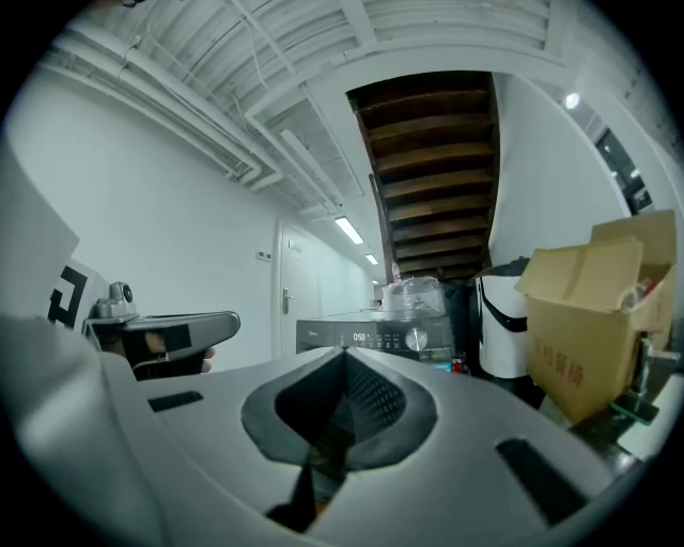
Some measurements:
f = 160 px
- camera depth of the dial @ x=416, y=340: 0.4 m
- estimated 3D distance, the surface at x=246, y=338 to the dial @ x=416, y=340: 1.6 m
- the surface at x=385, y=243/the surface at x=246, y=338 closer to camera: the surface at x=246, y=338
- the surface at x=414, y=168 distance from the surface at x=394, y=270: 1.0 m
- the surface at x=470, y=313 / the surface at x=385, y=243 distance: 1.5 m
